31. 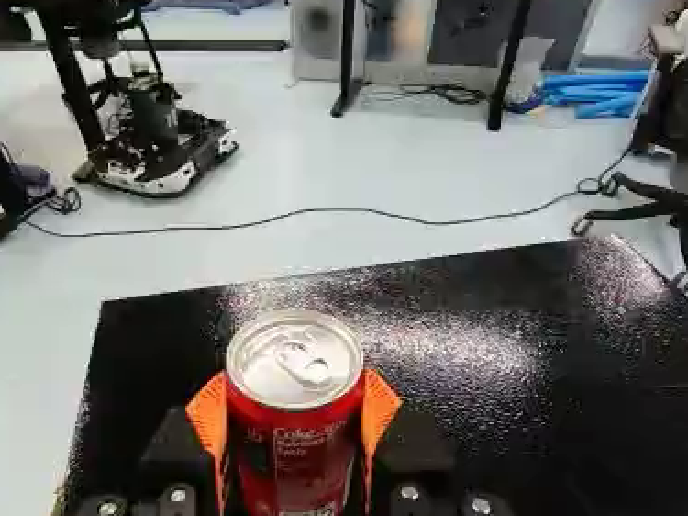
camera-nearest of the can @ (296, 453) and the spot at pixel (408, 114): can @ (296, 453)
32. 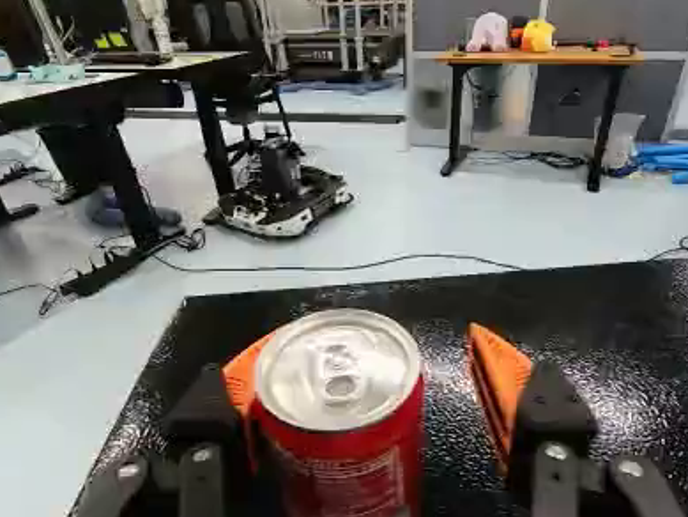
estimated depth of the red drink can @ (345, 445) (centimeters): 13.6
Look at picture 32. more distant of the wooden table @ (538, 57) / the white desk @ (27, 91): wooden table
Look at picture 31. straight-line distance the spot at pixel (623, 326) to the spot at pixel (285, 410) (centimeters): 30.7
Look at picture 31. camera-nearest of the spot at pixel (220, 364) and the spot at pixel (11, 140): spot at pixel (220, 364)
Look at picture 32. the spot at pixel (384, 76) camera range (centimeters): 568.1
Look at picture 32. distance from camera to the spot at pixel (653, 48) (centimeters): 240.0
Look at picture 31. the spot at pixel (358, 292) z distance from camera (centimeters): 37.6
